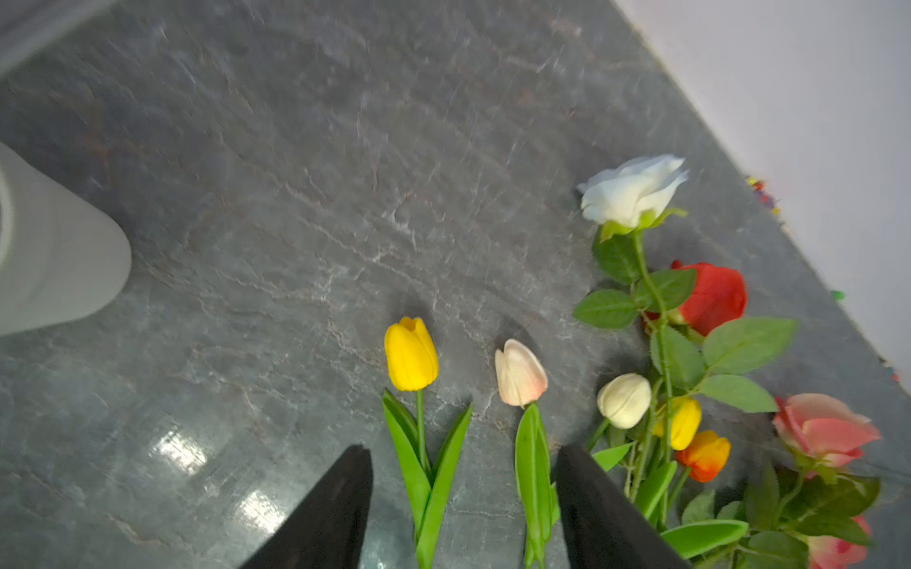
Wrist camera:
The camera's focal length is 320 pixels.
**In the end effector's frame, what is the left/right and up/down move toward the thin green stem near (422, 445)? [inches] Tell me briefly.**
Shift 1.0 inches to the left and 4.3 inches down.

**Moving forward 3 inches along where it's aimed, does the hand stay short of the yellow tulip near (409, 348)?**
yep

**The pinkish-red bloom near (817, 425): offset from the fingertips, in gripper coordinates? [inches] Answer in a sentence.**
Go 13.7 inches to the right, 6.6 inches down and 6.0 inches forward.

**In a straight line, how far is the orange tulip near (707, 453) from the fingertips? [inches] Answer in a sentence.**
The distance separating the orange tulip near (707, 453) from the fingertips is 12.1 inches.

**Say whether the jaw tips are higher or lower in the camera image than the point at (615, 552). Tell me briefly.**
In the camera image, the jaw tips appear higher than the point at (615, 552).

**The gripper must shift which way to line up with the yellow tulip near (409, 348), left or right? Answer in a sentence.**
For alignment with the yellow tulip near (409, 348), the direction of travel is left.

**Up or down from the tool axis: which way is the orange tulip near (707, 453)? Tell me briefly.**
Move down.

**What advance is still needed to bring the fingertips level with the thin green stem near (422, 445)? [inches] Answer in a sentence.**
The forward distance from the fingertips along the gripper's pointing direction to the thin green stem near (422, 445) is 3.5 inches.

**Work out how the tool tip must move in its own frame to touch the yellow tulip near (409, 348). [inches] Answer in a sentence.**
The gripper should go 1.3 inches to the left, 1.7 inches down and 4.2 inches forward.

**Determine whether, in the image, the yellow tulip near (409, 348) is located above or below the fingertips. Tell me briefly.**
The yellow tulip near (409, 348) appears above the fingertips in the image.

